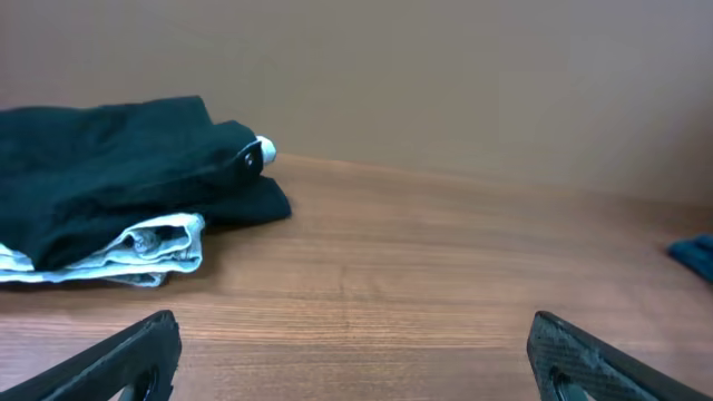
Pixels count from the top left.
Should you shift left or right to be lined up with the cloth located at (109, 166)?
1: right 2: left
Answer: 2
Depth of the cloth located at (109, 166) from the viewer?
1: 32 cm 2: 17 cm 3: 59 cm
Answer: 1
